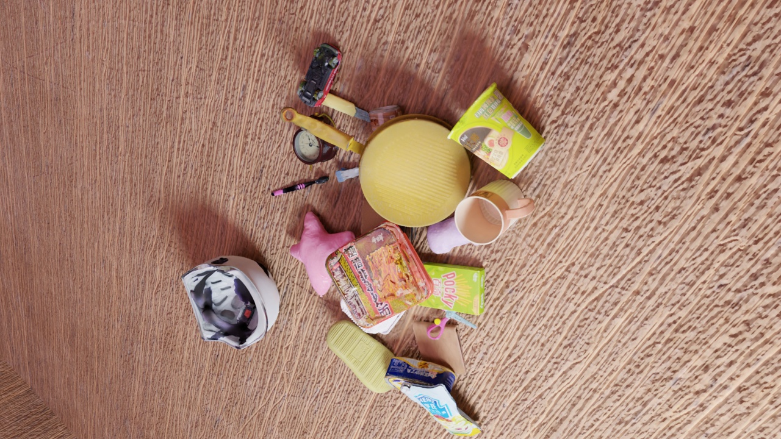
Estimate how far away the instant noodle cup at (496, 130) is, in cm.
87.7
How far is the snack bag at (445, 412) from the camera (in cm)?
113.1
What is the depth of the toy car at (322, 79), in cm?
106.2
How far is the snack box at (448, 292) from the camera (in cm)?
107.2
